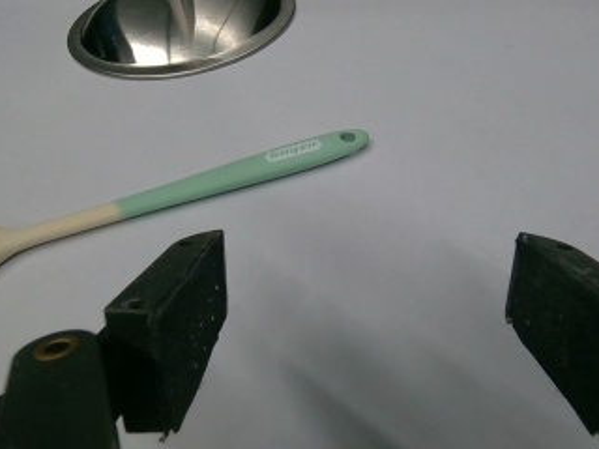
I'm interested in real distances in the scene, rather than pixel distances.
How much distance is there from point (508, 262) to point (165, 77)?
0.203m

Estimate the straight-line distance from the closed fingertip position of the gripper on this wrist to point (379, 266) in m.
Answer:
0.037

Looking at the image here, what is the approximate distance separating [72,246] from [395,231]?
128mm

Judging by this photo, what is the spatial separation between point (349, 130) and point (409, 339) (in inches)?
3.77

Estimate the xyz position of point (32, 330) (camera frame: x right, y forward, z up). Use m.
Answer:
(-0.092, 0.146, -0.037)

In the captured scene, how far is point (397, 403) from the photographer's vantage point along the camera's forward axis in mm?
117

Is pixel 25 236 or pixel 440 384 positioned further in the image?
pixel 25 236

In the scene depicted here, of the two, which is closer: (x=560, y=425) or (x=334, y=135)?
(x=560, y=425)

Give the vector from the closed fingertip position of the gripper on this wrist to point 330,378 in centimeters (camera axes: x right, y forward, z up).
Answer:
(-0.7, 1.2, -4.1)

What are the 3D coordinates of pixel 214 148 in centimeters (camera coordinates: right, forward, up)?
(-3.9, 19.4, 3.6)

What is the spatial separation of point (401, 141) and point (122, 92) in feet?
0.509

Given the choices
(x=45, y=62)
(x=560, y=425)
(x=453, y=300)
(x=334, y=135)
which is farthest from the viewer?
(x=45, y=62)

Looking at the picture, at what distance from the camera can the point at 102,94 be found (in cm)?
23.1

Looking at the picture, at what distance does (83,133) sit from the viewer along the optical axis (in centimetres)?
21.1

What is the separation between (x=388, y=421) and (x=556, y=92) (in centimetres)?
17.5

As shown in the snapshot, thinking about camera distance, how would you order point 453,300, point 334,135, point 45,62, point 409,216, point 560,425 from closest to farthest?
1. point 560,425
2. point 453,300
3. point 409,216
4. point 334,135
5. point 45,62

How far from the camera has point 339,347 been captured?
129mm

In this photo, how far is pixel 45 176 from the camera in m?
0.194

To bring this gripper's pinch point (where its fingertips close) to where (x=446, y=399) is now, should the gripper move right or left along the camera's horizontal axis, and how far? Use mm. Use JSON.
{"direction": "right", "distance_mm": 26}

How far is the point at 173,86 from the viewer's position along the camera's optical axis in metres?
0.229

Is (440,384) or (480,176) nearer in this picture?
(440,384)

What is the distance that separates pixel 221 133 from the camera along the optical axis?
200 mm

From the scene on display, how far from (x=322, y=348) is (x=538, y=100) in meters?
0.158

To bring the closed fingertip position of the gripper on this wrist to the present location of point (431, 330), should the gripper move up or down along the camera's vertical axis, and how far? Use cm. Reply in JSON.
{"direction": "down", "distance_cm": 2.8}

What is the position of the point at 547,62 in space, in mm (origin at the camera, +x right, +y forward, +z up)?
(132, 206, 86)

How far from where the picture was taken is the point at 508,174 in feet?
0.534

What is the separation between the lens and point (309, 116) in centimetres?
20.1
